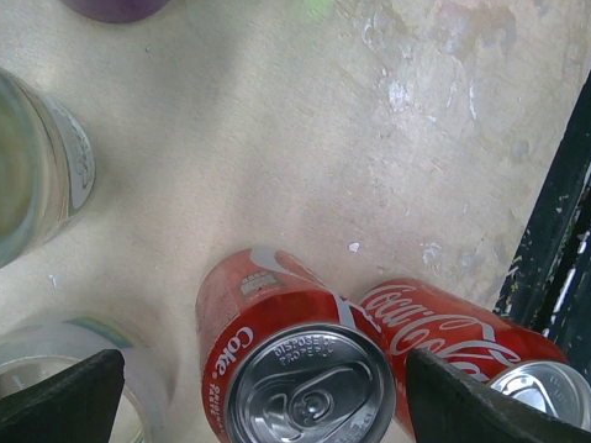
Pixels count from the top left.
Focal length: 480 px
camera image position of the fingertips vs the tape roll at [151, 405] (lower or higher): higher
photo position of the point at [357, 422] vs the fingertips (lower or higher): lower
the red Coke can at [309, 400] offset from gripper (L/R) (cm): right by 1.4
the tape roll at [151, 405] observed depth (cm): 21.0
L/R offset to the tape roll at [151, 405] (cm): left by 5.3
